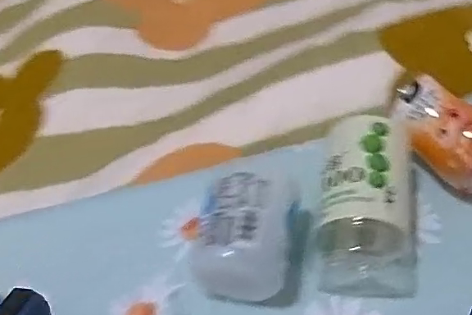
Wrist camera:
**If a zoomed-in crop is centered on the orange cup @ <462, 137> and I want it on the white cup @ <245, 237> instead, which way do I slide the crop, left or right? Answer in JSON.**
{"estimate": "left"}

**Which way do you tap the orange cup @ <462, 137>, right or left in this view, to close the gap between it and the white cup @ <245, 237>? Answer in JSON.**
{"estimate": "left"}

